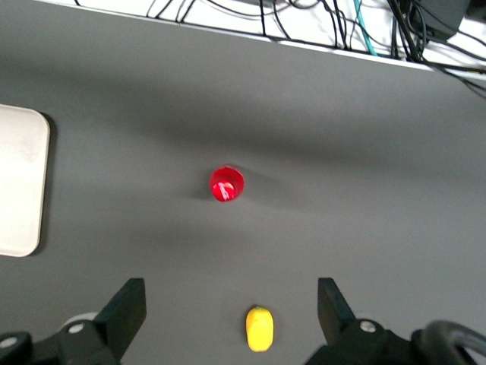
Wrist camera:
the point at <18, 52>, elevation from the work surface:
0 millimetres
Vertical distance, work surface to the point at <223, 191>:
180 millimetres
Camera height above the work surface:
529 millimetres
